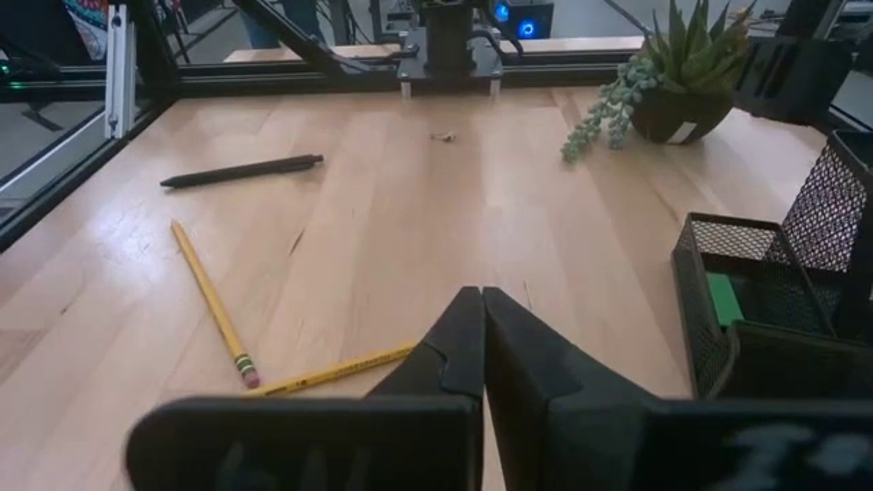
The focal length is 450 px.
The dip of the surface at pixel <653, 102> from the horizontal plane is 77°.
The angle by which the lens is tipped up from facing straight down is 49°.
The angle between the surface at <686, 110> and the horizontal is 76°.
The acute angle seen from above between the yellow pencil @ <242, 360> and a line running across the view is 53°.
